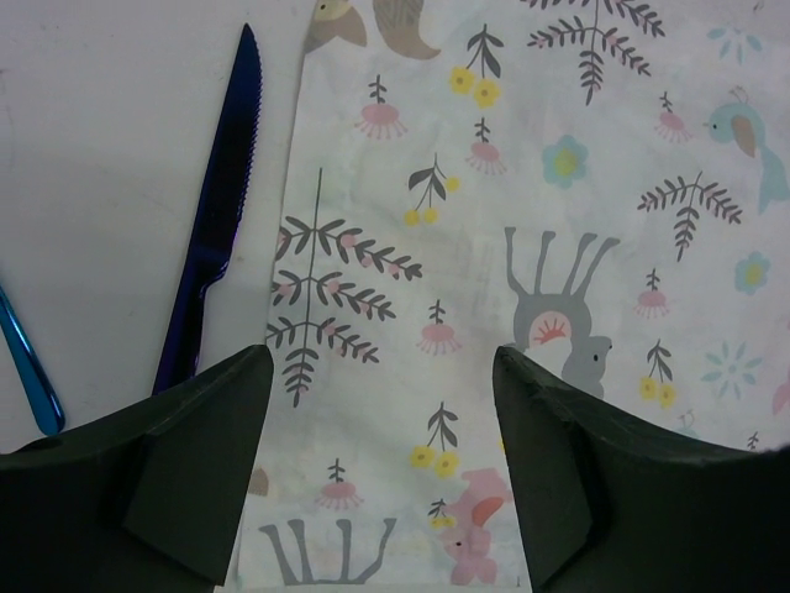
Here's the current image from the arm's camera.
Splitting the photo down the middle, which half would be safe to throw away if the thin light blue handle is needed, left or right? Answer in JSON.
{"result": "right"}
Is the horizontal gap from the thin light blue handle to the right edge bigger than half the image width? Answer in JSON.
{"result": "yes"}
